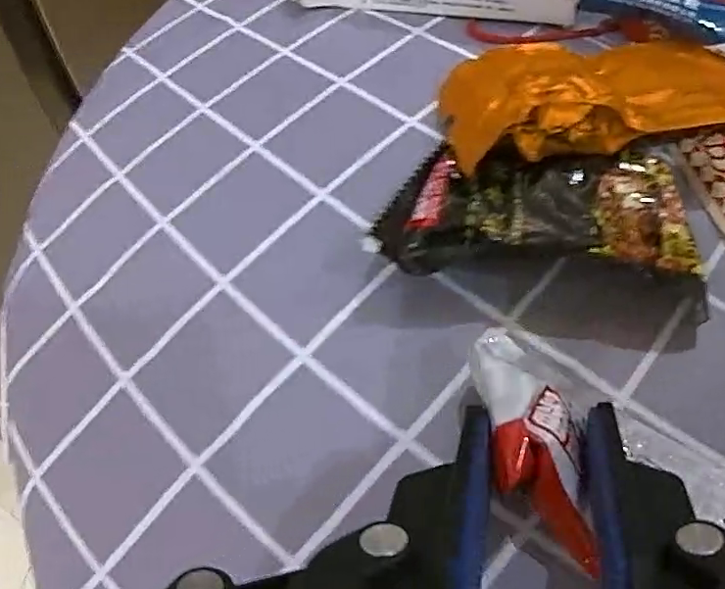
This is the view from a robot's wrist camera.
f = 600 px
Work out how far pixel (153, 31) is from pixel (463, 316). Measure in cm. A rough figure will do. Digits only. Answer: 20
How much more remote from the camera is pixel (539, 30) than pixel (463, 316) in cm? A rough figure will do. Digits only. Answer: 5
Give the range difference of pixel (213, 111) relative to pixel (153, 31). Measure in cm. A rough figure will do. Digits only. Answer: -4
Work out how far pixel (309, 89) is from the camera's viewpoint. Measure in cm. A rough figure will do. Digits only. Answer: 20
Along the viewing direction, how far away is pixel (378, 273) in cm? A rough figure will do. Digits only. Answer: 16
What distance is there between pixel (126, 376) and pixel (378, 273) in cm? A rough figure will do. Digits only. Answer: 7
